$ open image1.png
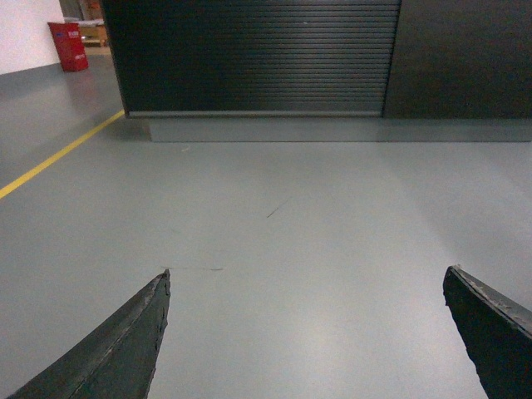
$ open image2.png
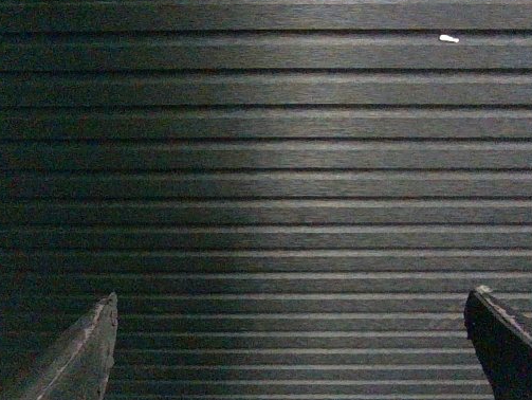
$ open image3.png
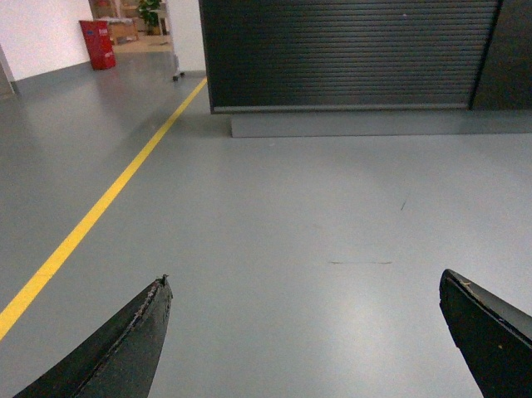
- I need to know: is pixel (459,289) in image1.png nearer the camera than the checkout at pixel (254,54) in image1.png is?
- yes
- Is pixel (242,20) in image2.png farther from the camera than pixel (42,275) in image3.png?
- no
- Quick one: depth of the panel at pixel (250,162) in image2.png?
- 11.3 inches
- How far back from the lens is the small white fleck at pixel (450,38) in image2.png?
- 10.1 inches
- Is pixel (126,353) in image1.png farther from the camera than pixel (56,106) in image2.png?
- no
